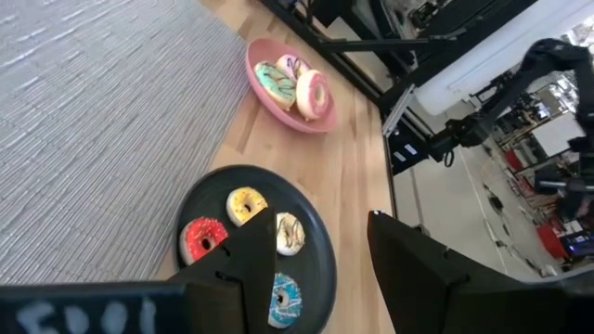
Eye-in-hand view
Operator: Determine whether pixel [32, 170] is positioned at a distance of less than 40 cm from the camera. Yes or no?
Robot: yes
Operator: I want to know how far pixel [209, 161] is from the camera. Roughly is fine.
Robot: 34 cm
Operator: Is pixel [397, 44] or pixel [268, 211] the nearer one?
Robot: pixel [268, 211]
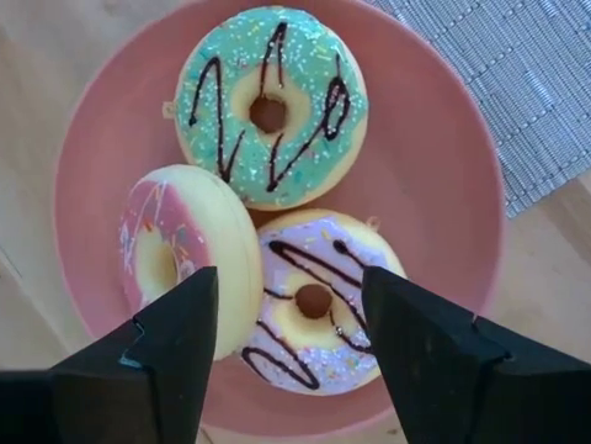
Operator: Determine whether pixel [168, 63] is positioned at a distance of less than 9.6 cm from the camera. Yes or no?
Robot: no
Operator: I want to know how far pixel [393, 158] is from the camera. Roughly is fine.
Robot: 19 cm
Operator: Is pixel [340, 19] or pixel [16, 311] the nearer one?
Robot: pixel [340, 19]
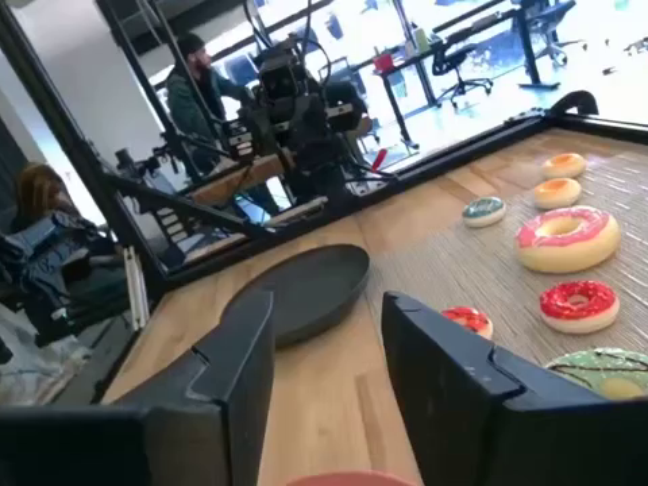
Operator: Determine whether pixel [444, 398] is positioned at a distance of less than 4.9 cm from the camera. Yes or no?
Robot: no
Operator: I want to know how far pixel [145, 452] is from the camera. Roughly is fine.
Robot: 3 cm
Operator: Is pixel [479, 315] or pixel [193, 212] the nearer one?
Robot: pixel [479, 315]
